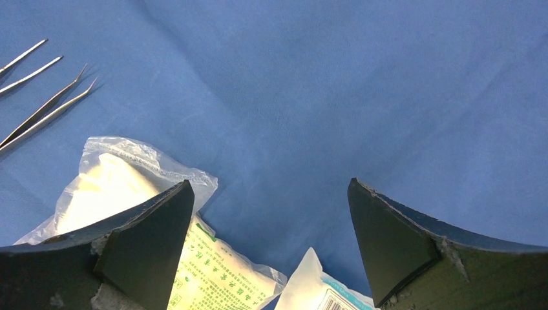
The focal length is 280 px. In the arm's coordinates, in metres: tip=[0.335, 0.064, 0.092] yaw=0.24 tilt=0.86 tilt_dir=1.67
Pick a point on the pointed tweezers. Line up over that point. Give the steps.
Pointed tweezers: pixel (33, 124)
Spot straight below the gripper: (255, 172)
Gap right in the picture ~ -0.165 m
Gap up in the picture ~ 0.038 m
Picture right, in the arm's axes = (cos(yaw), sin(yaw)) = (cos(0.24), sin(0.24)) = (0.971, 0.238)
Picture up, in the arm's axes = (-sin(yaw), cos(yaw)) = (-0.238, 0.971)
Move = gap right * picture right + gap up * picture up = -0.165 * (0.971, 0.238) + 0.038 * (-0.238, 0.971) = (-0.169, -0.002) m
Goal = tip + move = (0.335, 0.064) + (-0.169, -0.002) = (0.166, 0.062) m
Distance to move = sqrt((-0.169)**2 + (-0.002)**2) = 0.169 m
Lined up already (within 0.02 m)? 0.169 >= 0.02, so no
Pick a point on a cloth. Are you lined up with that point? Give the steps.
Cloth: pixel (295, 96)
Spot straight below the gripper: (255, 172)
Gap right in the picture ~ 0.034 m
Gap up in the picture ~ 0.062 m
Picture right, in the arm's axes = (cos(yaw), sin(yaw)) = (cos(0.24), sin(0.24)) = (0.971, 0.238)
Picture up, in the arm's axes = (-sin(yaw), cos(yaw)) = (-0.238, 0.971)
Move = gap right * picture right + gap up * picture up = 0.034 * (0.971, 0.238) + 0.062 * (-0.238, 0.971) = (0.018, 0.068) m
Goal = tip + move = (0.335, 0.064) + (0.018, 0.068) = (0.353, 0.132) m
Distance to move = sqrt(0.018**2 + 0.068**2) = 0.070 m
Lined up (within 0.02 m)? 0.070 >= 0.02, so no
